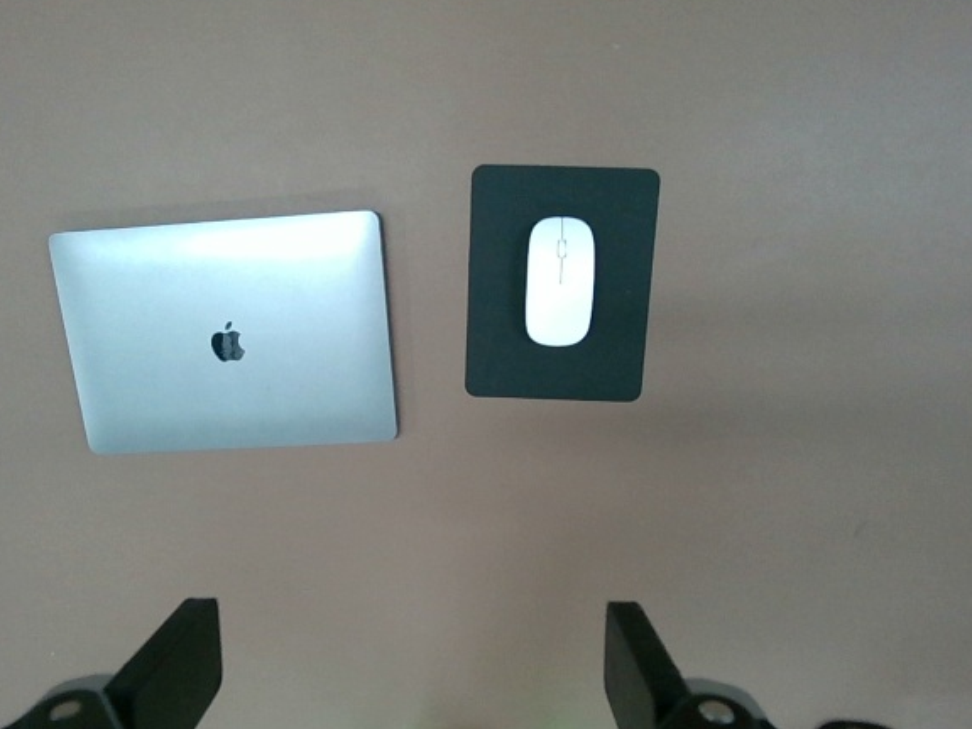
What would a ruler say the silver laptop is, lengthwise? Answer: Approximately 30.5 cm.
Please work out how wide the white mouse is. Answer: Approximately 5.8 cm.
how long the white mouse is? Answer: Approximately 11.2 cm.
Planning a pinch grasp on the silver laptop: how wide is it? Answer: Approximately 21.3 cm.
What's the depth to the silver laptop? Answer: Approximately 60.7 cm.
